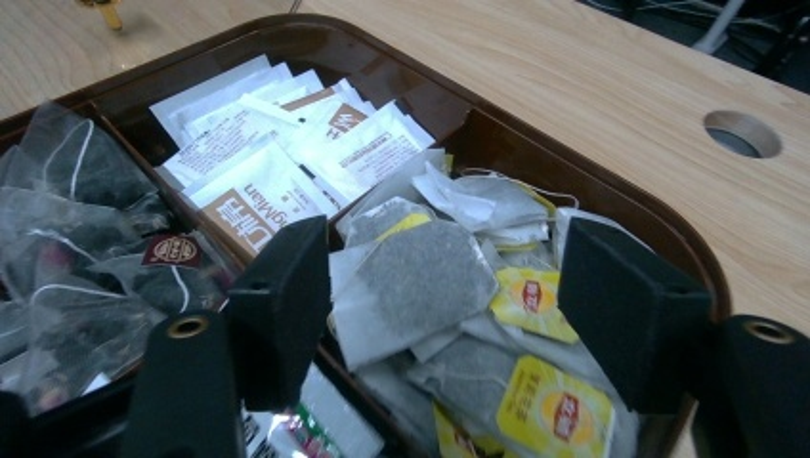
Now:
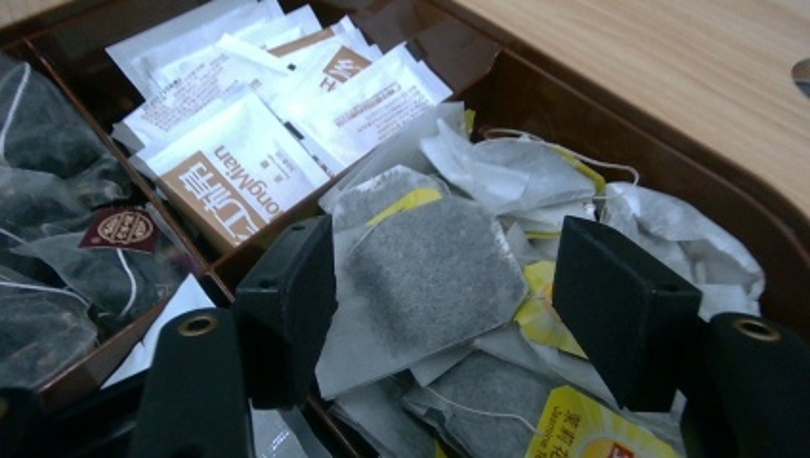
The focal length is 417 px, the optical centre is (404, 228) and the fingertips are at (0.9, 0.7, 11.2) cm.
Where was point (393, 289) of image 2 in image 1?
[397, 287]
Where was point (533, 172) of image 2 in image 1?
[499, 200]
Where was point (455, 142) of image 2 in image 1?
[439, 178]
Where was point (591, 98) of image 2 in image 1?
[542, 145]
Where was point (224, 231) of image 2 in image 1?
[253, 252]
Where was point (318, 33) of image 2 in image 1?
[321, 92]
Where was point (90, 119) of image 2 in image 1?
[144, 163]
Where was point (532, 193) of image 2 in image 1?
[498, 216]
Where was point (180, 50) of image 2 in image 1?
[208, 107]
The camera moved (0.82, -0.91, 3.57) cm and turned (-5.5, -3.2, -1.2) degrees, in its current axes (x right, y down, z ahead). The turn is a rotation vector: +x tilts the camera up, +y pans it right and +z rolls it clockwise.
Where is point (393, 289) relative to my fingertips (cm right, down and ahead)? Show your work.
In image 1: (397, 287)
Lens distortion: small
With the camera's turn undone = (397, 287) rotated by (5.5, 3.2, 1.2) degrees = (419, 247)
Shift in y = 247 − 289 = -42 px
Pixels from centre = 247 − 228 = 19 px
Depth = (focal length × move down − pixels from centre × move ahead) ÷ shift = (417 × (-0.91) − 19 × 3.57) ÷ (-42) = (-379.47 − 67.83) ÷ (-42) = -447.3 ÷ (-42) = 10.7 cm
Right of the camera = (x − centre x) × depth ÷ focal length = (393 − 404) × 10.7 ÷ 417 = -0.3 cm
Down from the camera = (y − centre y) × depth ÷ focal length = (289 − 228) × 10.7 ÷ 417 = 1.6 cm
From the fingertips = (right, down, depth) − fingertips = (-0.3, 1.6, 10.7) − (0.9, 0.7, 11.2) = (-1.2, 0.9, -0.5) cm
If I closed now, would that point be between the fingertips? yes
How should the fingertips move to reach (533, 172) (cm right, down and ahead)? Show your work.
In image 1: (499, 200)
Lens distortion: small
With the camera's turn undone = (499, 200) rotated by (5.5, 3.2, 1.2) degrees = (526, 161)
Shift in y = 161 − 172 = -11 px
Pixels from centre = 161 − 228 = -67 px
Depth = (focal length × move down − pixels from centre × move ahead) ÷ shift = (417 × (-0.91) − (-67) × 3.57) ÷ (-11) = (-379.47 − (-239.19)) ÷ (-11) = -140.28 ÷ (-11) = 12.8 cm
Right of the camera = (x − centre x) × depth ÷ focal length = (533 − 404) × 12.8 ÷ 417 = 4.0 cm
Down from the camera = (y − centre y) × depth ÷ focal length = (172 − 228) × 12.8 ÷ 417 = -1.7 cm
From the fingertips = (right, down, depth) − fingertips = (4.0, -1.7, 12.8) − (0.9, 0.7, 11.2) = (3.1, -2.4, 1.6) cm
If I closed now, would that point be between the fingertips? no
